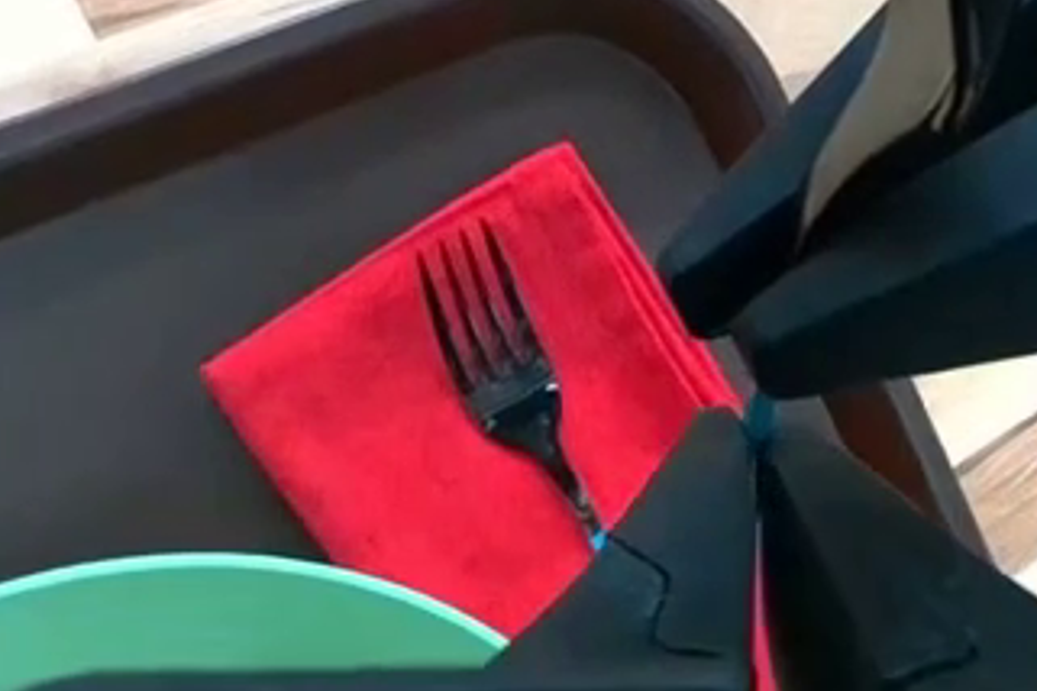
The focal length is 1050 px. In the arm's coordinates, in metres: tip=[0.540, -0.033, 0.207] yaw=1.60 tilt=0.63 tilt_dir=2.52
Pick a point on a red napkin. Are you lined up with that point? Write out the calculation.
Red napkin: at (392, 424)
Going straight down, the gripper lands at: (430, 449)
Gap right in the image ≈ -0.010 m
Gap up in the image ≈ 0.007 m
Image right, in the arm's axes = (cos(yaw), sin(yaw)) = (cos(1.60), sin(1.60)) = (-0.029, 1.000)
Image up, in the arm's axes = (-sin(yaw), cos(yaw)) = (-1.000, -0.029)
Move = gap right · image right + gap up · image up = -0.010 · (-0.029, 1.000) + 0.007 · (-1.000, -0.029) = (-0.007, -0.010) m
Goal = tip + move = (0.540, -0.033) + (-0.007, -0.010) = (0.533, -0.043) m
Distance to move = √((-0.007)² + (-0.010)²) = 0.012 m
Lined up (within 0.02 m)? 0.012 < 0.02, so yes
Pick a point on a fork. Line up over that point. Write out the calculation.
Fork: at (495, 356)
Going straight down, the gripper lands at: (430, 449)
Gap right in the image ≈ 0.017 m
Gap up in the image ≈ 0.026 m
Image right, in the arm's axes = (cos(yaw), sin(yaw)) = (cos(1.60), sin(1.60)) = (-0.029, 1.000)
Image up, in the arm's axes = (-sin(yaw), cos(yaw)) = (-1.000, -0.029)
Move = gap right · image right + gap up · image up = 0.017 · (-0.029, 1.000) + 0.026 · (-1.000, -0.029) = (-0.026, 0.016) m
Goal = tip + move = (0.540, -0.033) + (-0.026, 0.016) = (0.514, -0.017) m
Distance to move = √((-0.026)² + 0.016²) = 0.031 m
Lined up to begin with (within 0.02 m)? 0.031 ≥ 0.02, so no
